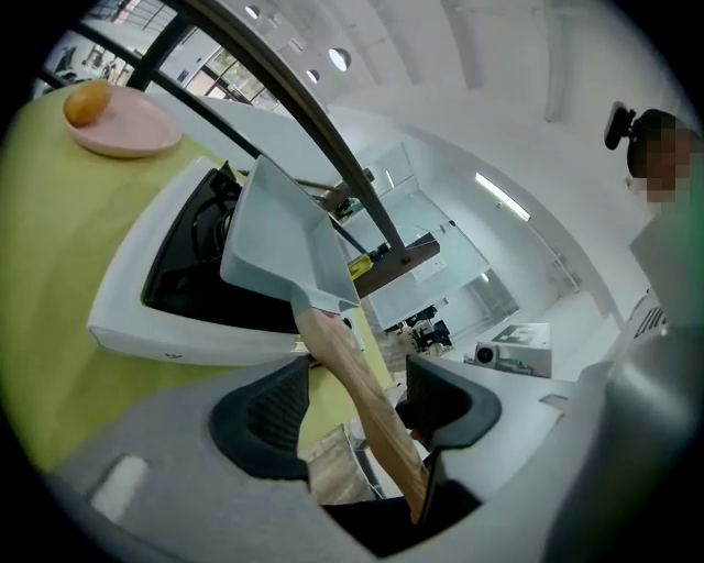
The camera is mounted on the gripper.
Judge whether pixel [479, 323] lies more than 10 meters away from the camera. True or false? False
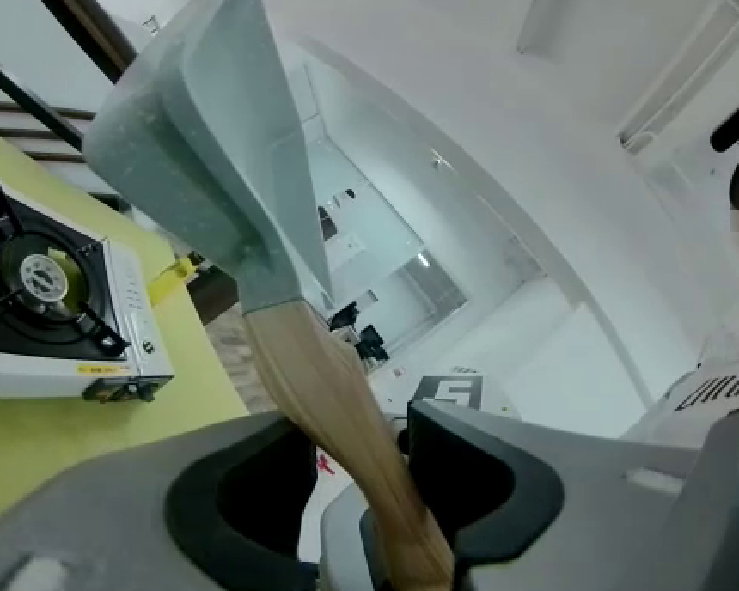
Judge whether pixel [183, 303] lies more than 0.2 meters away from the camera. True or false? True
